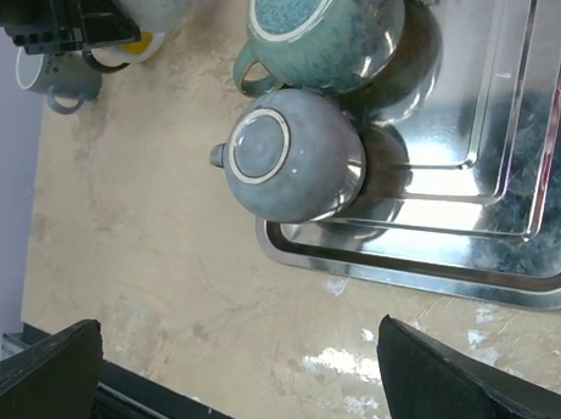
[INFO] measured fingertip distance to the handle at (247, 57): 0.286 m
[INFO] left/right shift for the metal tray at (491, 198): right: 0.165 m
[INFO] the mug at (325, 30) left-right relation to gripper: right
